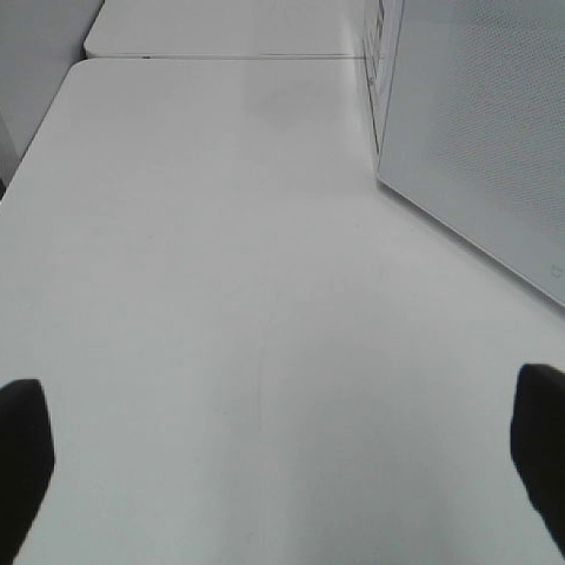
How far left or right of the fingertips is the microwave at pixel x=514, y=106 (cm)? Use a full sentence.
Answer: Laterally, the microwave at pixel x=514, y=106 lies away from the gripper tips by 15.5 centimeters to the right.
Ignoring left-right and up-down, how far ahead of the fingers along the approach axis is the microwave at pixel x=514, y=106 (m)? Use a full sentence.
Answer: The along-axis distance from the fingertips to the microwave at pixel x=514, y=106 works out to 0.275 meters.
